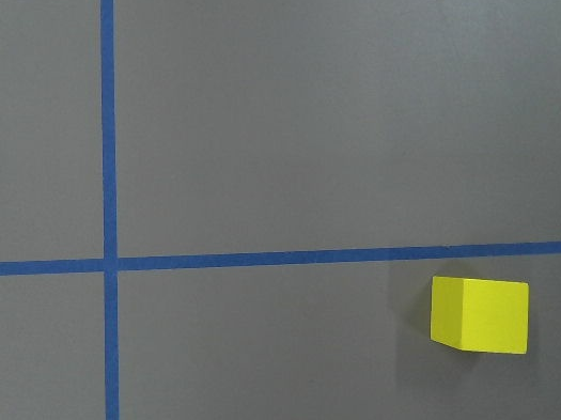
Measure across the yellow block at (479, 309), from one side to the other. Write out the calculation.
Real size ≈ 5.0 cm
Edge pixels: (477, 351), (481, 280)
Size in pixels = √((481 - 477)² + (351 - 280)²) = 71 px
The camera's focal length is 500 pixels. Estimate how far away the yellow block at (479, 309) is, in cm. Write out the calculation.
Depth = focal length × real size / size in pixels = 500 × 5.0 / 71 = 35.2 cm
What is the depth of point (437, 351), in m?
0.397
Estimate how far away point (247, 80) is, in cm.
40.1
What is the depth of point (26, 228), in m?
0.377
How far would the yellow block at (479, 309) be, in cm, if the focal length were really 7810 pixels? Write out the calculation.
Depth = focal length × real size / size in pixels = 7810 × 5.0 / 71 = 550.0 cm
